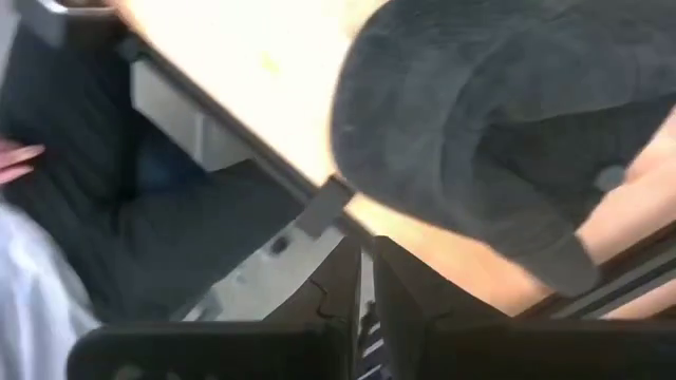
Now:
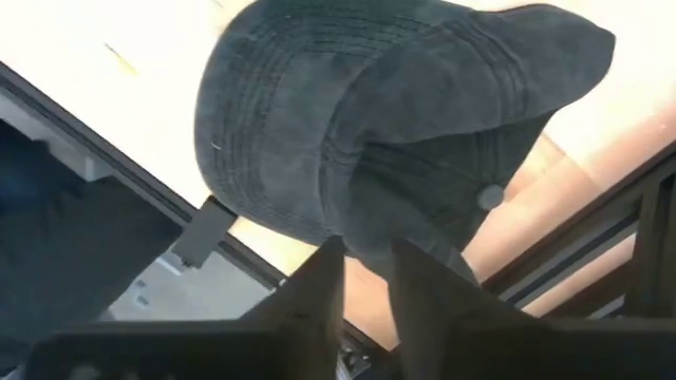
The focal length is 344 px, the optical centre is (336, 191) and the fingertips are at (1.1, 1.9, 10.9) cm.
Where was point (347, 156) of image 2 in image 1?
[472, 133]
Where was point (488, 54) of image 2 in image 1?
[621, 33]
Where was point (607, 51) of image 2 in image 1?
out of view
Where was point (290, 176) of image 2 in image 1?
[414, 154]
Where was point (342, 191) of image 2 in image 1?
[464, 166]
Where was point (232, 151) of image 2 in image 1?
[361, 133]
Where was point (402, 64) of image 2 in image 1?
[529, 48]
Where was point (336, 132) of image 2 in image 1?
[461, 112]
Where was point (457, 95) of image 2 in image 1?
[584, 73]
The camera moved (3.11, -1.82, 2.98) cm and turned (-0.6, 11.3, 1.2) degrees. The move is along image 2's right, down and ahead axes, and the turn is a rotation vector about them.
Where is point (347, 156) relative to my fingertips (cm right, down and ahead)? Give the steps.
In image 1: (472, 133)
Lens distortion: small
With the camera's turn undone = (472, 133) rotated by (0.6, -11.3, -1.2) degrees = (397, 131)
Disparity in x = 397 - 347 = 50 px
Pixels from centre = 397 - 336 = 61 px
Depth = (focal length × move right - pixels from centre × move ahead) / disparity = (344 × 3.11 - 61 × 2.98) / 50 = (1069.84 - 181.78) / 50 = 888.06 / 50 = 17.8 cm
Right of the camera = (x - centre x) × depth / focal length = (347 - 336) × 17.8 / 344 = 0.6 cm
Down from the camera = (y - centre y) × depth / focal length = (156 - 191) × 17.8 / 344 = -1.8 cm
Offset = (right, down, depth) - fingertips = (0.6, -1.8, 17.8) - (1.1, 1.9, 10.9) = (-0.5, -3.7, 6.9) cm
Is that point where the fingertips would close? no
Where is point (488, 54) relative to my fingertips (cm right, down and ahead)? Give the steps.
In image 1: (621, 33)
Lens distortion: small
With the camera's turn undone = (621, 33) rotated by (0.6, -11.3, -1.2) degrees = (520, 44)
Disparity in x = 520 - 488 = 32 px
Pixels from centre = 520 - 336 = 184 px
Depth = (focal length × move right - pixels from centre × move ahead) / disparity = (344 × 3.11 - 184 × 2.98) / 32 = (1069.84 - 548.32) / 32 = 521.52 / 32 = 16.3 cm
Right of the camera = (x - centre x) × depth / focal length = (488 - 336) × 16.3 / 344 = 7.2 cm
Down from the camera = (y - centre y) × depth / focal length = (54 - 191) × 16.3 / 344 = -6.5 cm
Offset = (right, down, depth) - fingertips = (7.2, -6.5, 16.3) - (1.1, 1.9, 10.9) = (6.1, -8.4, 5.4) cm
Is that point where the fingertips would close? no
